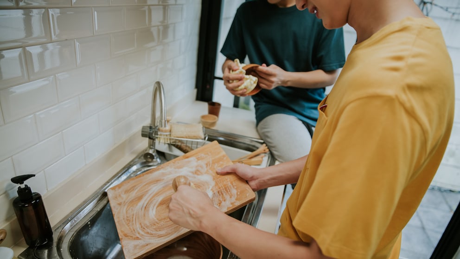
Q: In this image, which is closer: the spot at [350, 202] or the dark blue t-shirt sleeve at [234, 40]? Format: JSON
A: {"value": "spot at [350, 202]"}
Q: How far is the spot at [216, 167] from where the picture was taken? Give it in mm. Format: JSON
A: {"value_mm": 1119}
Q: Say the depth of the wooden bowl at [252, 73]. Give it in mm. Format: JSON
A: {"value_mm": 1429}
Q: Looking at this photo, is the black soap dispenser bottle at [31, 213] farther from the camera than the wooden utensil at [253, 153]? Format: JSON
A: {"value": false}
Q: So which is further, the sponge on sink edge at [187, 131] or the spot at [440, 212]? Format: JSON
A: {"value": "spot at [440, 212]"}
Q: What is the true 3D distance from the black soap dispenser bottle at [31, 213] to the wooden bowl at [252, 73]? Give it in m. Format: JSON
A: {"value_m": 0.907}
